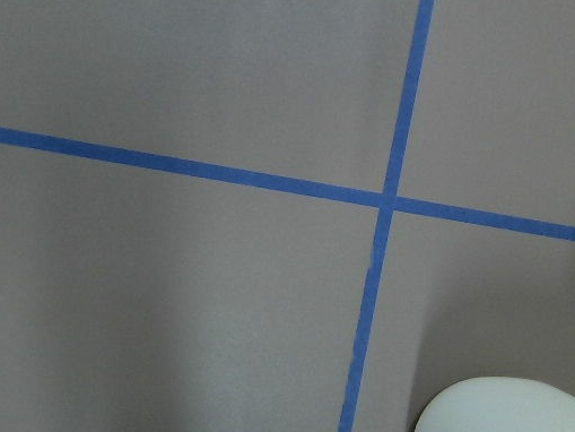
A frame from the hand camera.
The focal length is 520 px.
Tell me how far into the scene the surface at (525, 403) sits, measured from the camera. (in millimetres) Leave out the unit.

315

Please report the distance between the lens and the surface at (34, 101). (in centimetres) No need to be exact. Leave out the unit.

33

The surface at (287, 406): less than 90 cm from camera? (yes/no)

yes

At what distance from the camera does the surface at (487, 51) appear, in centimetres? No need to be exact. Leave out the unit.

36

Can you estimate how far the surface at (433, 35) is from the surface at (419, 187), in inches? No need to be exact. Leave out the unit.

4

